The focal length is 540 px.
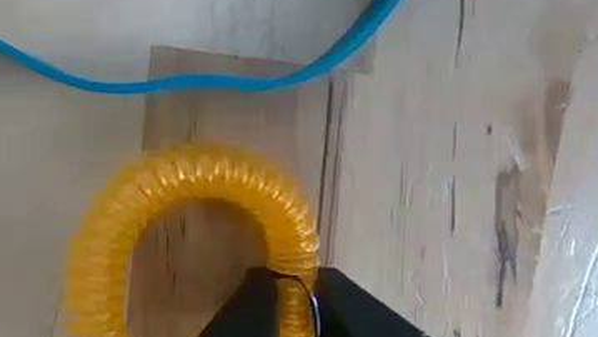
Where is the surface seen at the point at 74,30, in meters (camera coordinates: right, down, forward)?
(-0.034, -0.021, 0.080)

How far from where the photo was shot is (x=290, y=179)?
0.091 m

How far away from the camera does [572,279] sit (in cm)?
11.0

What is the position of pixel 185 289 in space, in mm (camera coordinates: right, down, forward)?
(-19, 20, 89)

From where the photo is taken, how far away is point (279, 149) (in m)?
0.091

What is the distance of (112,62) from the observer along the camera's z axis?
82mm

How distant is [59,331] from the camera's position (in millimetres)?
86

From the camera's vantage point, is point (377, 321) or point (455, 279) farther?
point (455, 279)

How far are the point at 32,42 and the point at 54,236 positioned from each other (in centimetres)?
3.0

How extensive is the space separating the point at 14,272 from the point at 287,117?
0.168 ft

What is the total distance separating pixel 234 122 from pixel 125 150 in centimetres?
1.8

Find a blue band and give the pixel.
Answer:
(42, 62)

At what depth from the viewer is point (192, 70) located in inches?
3.35

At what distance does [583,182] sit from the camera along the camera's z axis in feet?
0.352

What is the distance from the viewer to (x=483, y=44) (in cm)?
9.7

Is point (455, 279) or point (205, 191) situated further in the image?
point (455, 279)

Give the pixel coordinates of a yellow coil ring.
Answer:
[192,252]

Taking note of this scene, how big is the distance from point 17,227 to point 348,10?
0.209ft
